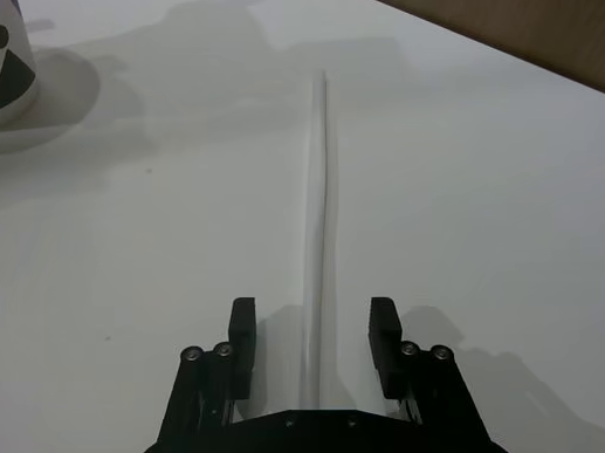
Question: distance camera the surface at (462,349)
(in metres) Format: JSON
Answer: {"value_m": 0.20}

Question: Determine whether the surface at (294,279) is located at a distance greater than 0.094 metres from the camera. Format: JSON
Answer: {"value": true}

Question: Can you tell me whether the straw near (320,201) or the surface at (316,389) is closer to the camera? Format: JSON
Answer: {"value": "surface at (316,389)"}

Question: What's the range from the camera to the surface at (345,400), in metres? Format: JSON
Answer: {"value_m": 0.18}

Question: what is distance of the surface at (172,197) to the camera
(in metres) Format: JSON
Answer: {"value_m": 0.22}

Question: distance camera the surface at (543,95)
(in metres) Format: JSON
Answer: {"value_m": 0.29}

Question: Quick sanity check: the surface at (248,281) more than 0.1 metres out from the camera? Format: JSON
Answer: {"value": true}

